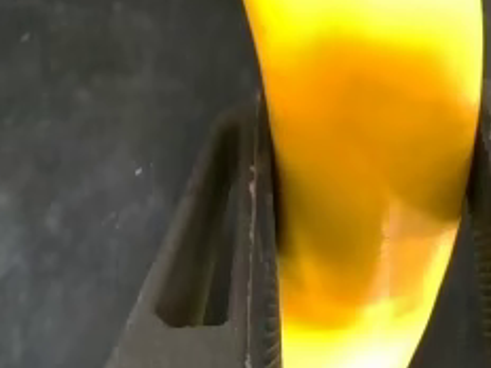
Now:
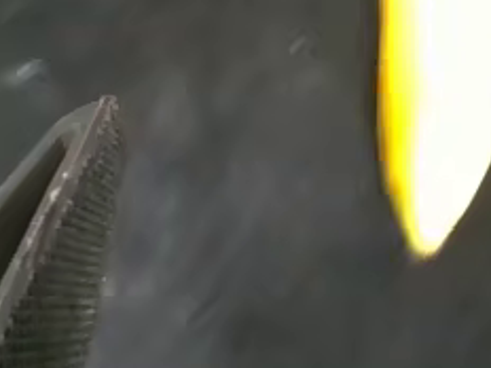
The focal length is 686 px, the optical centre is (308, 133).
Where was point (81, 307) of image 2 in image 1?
on the gripper
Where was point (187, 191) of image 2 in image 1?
out of view
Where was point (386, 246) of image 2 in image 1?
out of view
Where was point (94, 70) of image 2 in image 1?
out of view
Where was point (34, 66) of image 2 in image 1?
out of view
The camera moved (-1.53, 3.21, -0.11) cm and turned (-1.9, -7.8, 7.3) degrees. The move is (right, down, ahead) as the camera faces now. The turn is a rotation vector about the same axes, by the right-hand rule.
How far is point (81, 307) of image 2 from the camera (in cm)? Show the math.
Same point in image 1: it moves with the camera, so can't triangulate
Estimated depth: about 9.7 cm
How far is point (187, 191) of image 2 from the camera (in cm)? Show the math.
Same point in image 1: out of view, so can't triangulate
Estimated depth: about 18.0 cm
